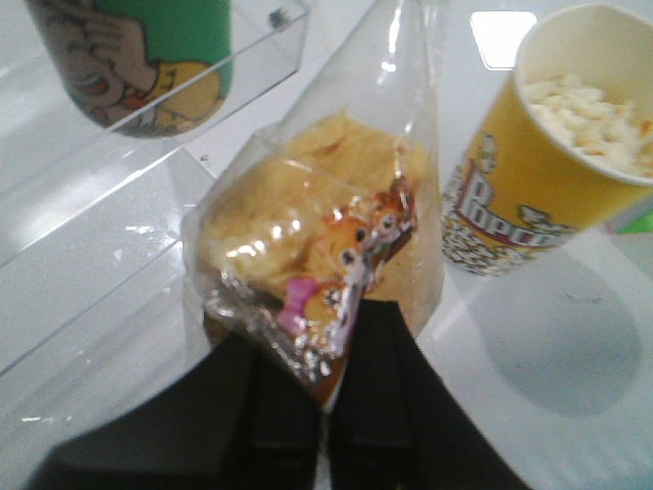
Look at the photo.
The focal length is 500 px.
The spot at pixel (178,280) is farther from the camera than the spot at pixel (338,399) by 287 mm.
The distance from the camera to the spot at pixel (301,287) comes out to 100 mm.
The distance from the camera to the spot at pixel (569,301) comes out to 404 mm.
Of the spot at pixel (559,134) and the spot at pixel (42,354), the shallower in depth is the spot at pixel (559,134).
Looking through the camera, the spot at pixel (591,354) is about 386 mm away.
